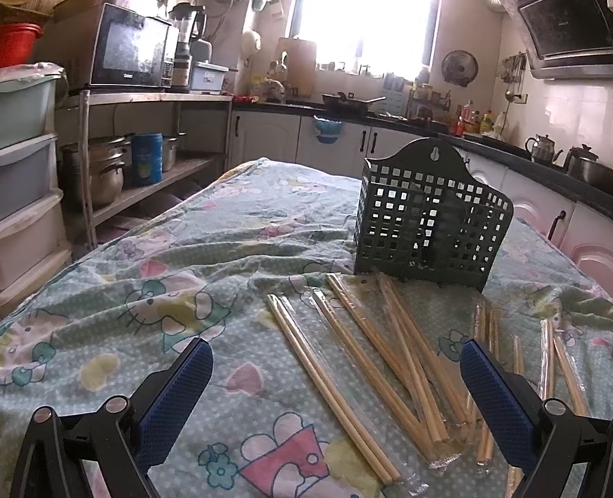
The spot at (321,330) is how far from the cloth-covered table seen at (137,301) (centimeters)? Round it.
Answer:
Around 16 cm.
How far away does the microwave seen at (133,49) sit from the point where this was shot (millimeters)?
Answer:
Around 707 mm.
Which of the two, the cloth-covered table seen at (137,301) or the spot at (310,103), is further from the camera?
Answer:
The spot at (310,103).
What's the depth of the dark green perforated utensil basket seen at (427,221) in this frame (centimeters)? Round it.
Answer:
Around 31 cm.
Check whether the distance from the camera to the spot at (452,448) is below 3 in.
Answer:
No.
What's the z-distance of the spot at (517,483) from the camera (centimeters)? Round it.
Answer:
Around 11 cm.
